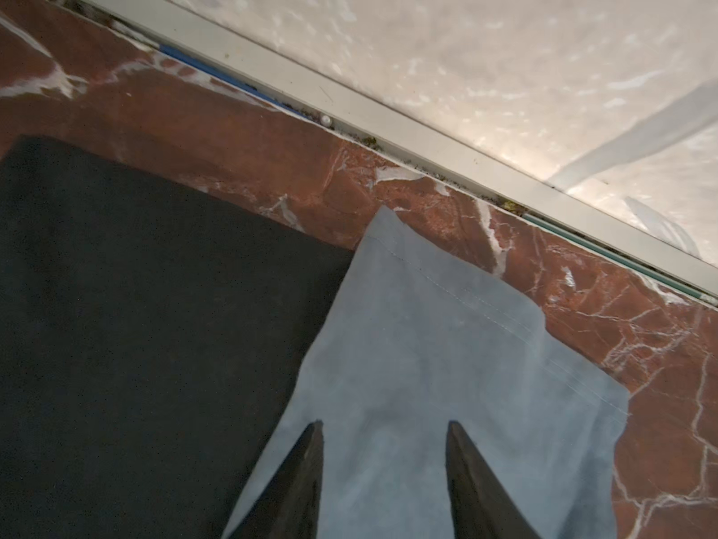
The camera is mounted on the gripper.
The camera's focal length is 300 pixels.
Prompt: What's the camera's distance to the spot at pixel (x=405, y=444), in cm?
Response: That's 14.4 cm.

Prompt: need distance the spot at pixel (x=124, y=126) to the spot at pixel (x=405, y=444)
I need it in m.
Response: The distance is about 0.208 m.

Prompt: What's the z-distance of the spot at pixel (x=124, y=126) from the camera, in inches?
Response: Looks like 6.6 in.

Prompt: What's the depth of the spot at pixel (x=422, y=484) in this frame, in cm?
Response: About 14.3 cm.

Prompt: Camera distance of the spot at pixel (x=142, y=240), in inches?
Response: 5.6 in or so.

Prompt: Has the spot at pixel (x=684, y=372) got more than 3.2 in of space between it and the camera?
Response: Yes.

